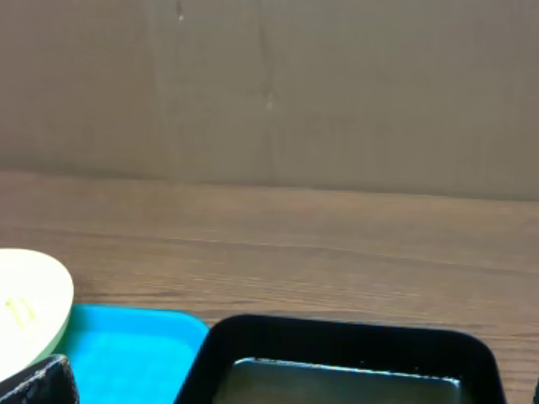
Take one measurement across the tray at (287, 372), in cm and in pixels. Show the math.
Actual span ≈ 19.1 cm
Edge pixels: (178, 395), (502, 395)
Span in the image = 502 − 178 = 324 px
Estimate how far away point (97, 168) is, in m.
0.70
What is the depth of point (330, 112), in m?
0.58
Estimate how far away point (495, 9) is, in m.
0.49
